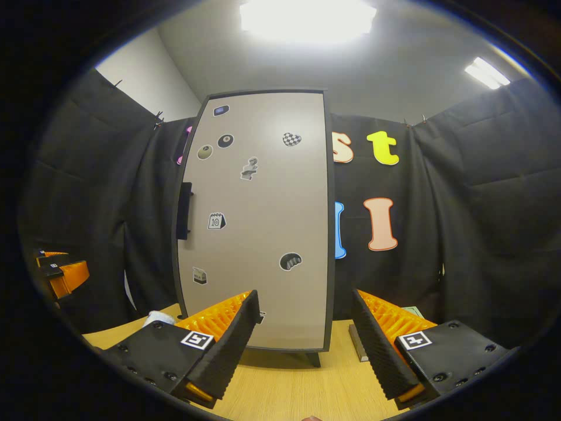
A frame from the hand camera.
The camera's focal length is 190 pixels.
<question>What's the distance to pixel (366, 248) from the camera position?</question>
<answer>88.6 cm</answer>
<question>Taking 4 cm as the threshold, is pixel (376, 338) beyond it from the camera? Reply YES or NO.</question>
<answer>YES</answer>
<question>I need to know if pixel (221, 271) is closer than 20 cm to the camera. Reply YES or NO.</question>
<answer>NO</answer>
<question>Who is nearer to the camera, pixel (386, 275) or pixel (238, 157)?</question>
<answer>Pixel (238, 157)</answer>
<question>If I'm looking through this camera, how far away is pixel (405, 127)?</question>
<answer>86.8 cm</answer>
<question>Range to pixel (405, 164)?</question>
<answer>85.0 cm</answer>
<question>How far from pixel (405, 164) is pixel (386, 275)?</question>
<answer>71.3 cm</answer>
